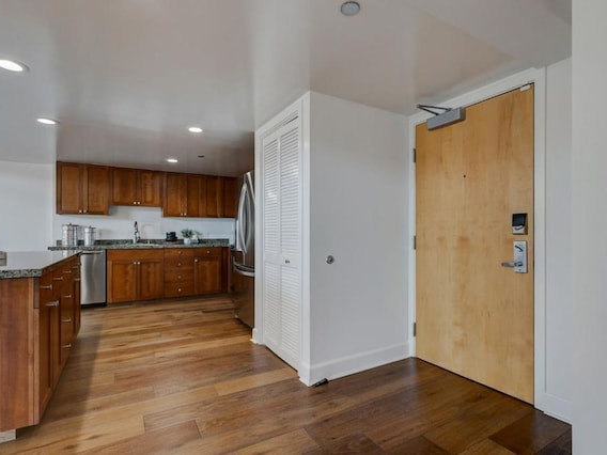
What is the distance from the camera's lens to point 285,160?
270 cm

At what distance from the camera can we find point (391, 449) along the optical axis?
1.64 m

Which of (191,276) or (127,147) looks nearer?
(127,147)

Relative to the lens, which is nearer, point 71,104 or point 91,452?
point 91,452

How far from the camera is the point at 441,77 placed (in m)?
2.15

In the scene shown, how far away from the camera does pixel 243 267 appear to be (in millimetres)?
3551

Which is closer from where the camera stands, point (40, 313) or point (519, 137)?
point (40, 313)

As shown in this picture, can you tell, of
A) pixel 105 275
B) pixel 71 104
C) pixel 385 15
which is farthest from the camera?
pixel 105 275

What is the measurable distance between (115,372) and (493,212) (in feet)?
10.2

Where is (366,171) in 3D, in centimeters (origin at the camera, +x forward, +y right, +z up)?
(262, 51, 46)

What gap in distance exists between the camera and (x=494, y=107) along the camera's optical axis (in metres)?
2.23

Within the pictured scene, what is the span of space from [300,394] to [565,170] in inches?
86.1

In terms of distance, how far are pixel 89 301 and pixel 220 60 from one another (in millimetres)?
4167

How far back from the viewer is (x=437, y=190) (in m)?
2.61

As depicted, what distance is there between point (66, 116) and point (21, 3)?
167 centimetres

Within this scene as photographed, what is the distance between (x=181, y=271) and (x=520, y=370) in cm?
455

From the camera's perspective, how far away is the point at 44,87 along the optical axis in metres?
2.23

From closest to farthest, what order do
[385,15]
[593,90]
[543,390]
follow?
[593,90], [385,15], [543,390]

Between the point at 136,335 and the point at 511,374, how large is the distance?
342cm

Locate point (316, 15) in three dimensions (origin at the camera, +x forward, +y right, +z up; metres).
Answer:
(1.49, 0.06, 1.00)

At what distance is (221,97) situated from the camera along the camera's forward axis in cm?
245

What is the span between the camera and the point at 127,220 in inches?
209

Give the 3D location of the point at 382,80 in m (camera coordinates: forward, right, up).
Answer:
(2.17, 0.54, 1.01)
